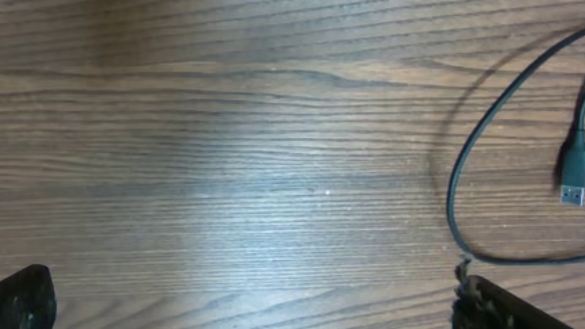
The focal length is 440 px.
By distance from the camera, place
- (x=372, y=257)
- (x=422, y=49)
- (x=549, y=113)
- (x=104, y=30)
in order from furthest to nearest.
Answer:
1. (x=372, y=257)
2. (x=549, y=113)
3. (x=422, y=49)
4. (x=104, y=30)

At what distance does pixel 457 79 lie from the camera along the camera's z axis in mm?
259

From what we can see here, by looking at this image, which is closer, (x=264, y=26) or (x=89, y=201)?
(x=264, y=26)

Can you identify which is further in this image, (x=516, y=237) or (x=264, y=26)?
(x=516, y=237)

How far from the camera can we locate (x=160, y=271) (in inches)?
11.61

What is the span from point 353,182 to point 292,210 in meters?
0.04

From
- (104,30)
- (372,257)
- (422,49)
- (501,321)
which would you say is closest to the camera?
(501,321)

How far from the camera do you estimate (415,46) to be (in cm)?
24.7

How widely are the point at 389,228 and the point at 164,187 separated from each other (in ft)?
0.49

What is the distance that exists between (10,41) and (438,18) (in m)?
0.23

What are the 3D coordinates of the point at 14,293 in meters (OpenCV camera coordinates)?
(-0.051, 0.024, 0.078)

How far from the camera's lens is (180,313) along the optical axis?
314 mm

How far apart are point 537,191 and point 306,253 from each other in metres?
0.16

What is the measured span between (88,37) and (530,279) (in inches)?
13.52

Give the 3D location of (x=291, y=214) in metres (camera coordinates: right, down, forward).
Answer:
(-0.001, 0.032, 0.288)

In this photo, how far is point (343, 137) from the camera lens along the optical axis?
26.7 cm

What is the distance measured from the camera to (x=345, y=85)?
252 millimetres

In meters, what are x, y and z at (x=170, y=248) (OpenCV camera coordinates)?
(-0.080, 0.055, 0.287)

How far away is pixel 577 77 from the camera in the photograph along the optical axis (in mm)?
269

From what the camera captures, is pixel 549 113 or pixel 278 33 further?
pixel 549 113

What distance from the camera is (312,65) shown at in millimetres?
244

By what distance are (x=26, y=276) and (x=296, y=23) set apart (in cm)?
18.6

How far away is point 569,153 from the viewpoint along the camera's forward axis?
0.939ft
